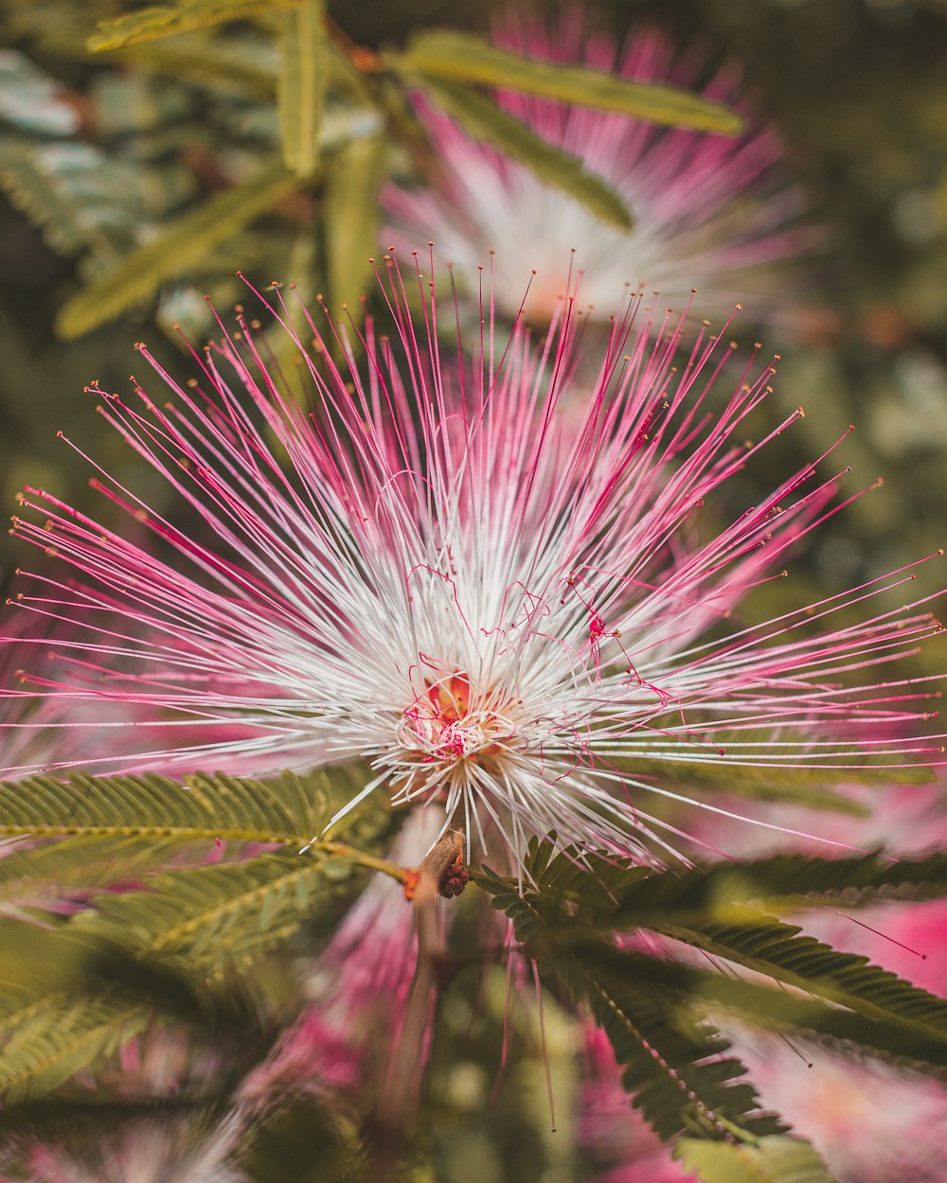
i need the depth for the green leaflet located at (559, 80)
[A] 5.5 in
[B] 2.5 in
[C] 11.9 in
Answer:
A
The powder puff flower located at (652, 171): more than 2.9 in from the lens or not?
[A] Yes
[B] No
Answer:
A
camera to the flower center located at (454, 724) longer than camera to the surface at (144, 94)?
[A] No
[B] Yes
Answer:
A
